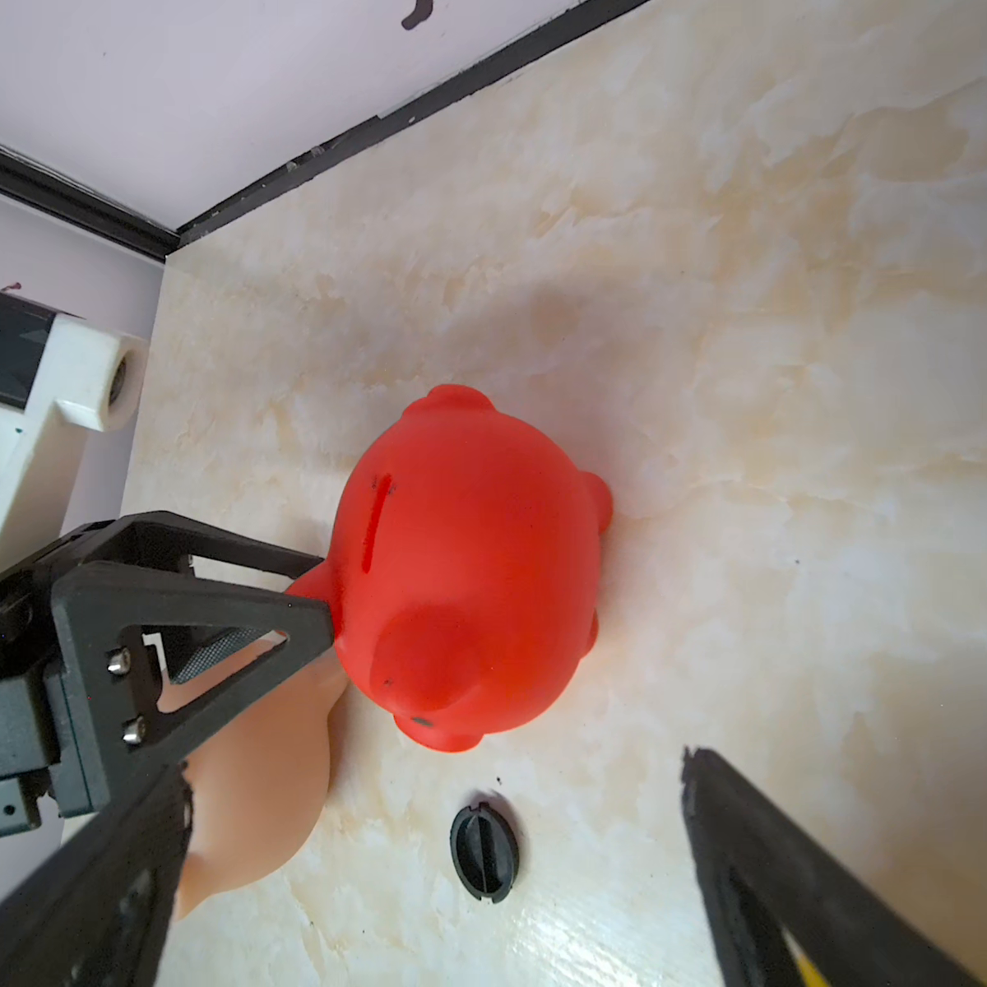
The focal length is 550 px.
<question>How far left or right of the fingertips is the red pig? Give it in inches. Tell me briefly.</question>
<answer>Just about 0.2 inches to the right.</answer>
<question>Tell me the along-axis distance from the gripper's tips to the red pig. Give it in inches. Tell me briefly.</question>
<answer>About 3.0 inches along the axis.</answer>
